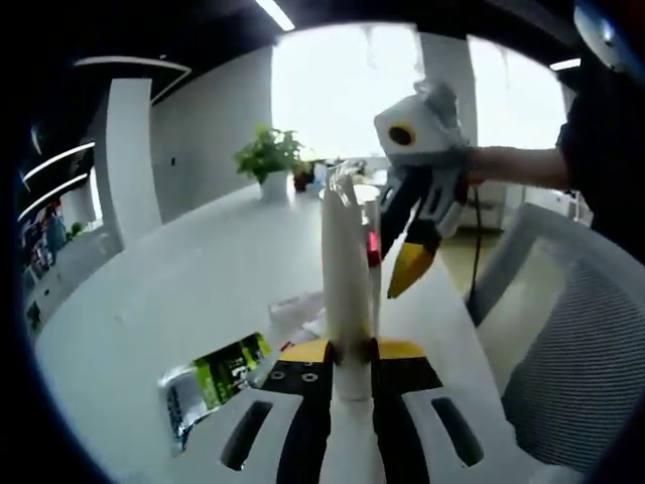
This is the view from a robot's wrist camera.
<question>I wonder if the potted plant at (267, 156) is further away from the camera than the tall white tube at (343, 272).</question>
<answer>Yes</answer>
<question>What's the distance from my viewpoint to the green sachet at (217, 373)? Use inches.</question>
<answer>Approximately 6.7 inches.</answer>
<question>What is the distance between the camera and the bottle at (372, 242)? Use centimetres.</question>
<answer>It's roughly 14.0 centimetres from the lens.</answer>
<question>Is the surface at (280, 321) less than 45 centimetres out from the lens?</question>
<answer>Yes</answer>
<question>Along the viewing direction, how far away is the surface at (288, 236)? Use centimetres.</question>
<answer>51.0 centimetres, roughly.</answer>
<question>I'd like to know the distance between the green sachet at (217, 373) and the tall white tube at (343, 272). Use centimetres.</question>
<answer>Close to 20.2 centimetres.</answer>
